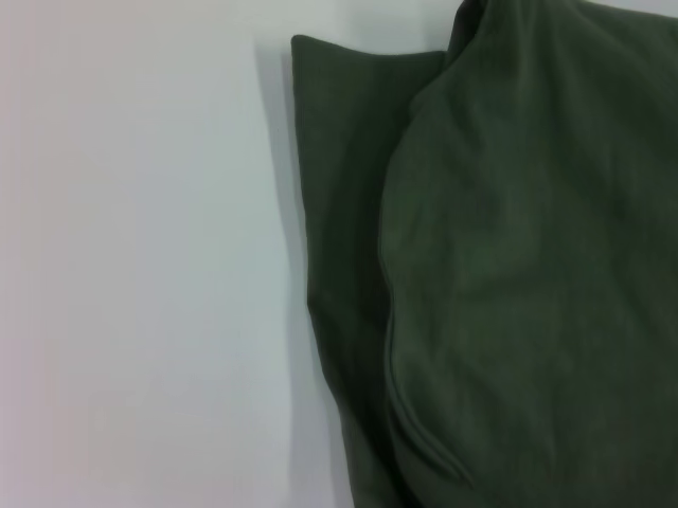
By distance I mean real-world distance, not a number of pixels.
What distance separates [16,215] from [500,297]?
0.172 meters

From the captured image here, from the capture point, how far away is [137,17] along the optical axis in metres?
0.255

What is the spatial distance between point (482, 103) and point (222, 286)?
0.406ft

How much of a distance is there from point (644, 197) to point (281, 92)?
0.485 feet

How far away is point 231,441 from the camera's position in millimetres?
211

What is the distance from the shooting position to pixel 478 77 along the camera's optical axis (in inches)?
10.19

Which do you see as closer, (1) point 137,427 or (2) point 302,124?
(1) point 137,427

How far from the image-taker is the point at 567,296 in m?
0.241

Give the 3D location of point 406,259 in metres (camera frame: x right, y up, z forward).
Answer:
(0.027, -0.001, 0.231)

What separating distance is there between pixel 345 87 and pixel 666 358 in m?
0.157

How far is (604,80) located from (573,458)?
0.499ft

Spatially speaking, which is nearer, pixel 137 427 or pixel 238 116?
pixel 137 427

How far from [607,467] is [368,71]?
0.169m

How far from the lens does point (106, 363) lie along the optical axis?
0.213 m

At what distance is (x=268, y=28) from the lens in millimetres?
263

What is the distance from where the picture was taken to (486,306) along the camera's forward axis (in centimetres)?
23.2

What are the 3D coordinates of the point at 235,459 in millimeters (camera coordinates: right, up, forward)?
(-31, -65, 210)

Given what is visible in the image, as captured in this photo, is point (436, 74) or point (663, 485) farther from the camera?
point (436, 74)

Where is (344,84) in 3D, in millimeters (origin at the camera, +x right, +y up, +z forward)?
(5, 68, 253)

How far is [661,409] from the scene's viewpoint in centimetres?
22.9

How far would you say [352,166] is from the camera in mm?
244
